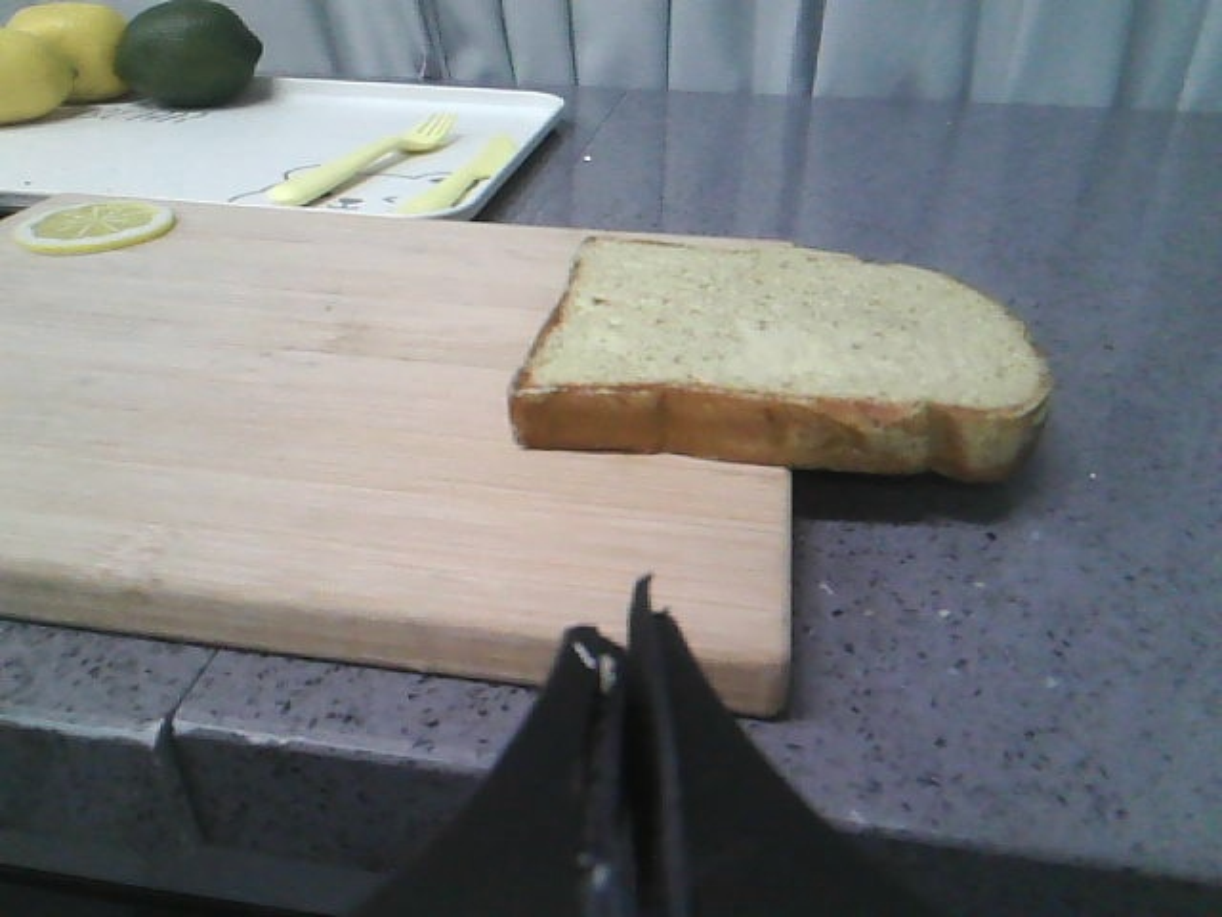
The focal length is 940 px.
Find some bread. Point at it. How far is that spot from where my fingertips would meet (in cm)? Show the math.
Where the fingertips would meet: at (629, 694), depth: about 11.7 cm
Bread: at (781, 354), depth: about 26.0 cm
Ahead = object depth - fingertip depth = 26.0 - 11.7 = 14.3 cm
Right of the fingertips: about 4.6 cm
Down from the fingertips: about -5.5 cm
Straight-line distance = sqrt(ahead^2 + right^2 + down^2) = sqrt(14.3^2 + 4.6^2 + (-5.5)^2) = 16.0 cm
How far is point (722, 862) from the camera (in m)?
0.067
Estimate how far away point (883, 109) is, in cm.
67.1
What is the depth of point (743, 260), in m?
0.323
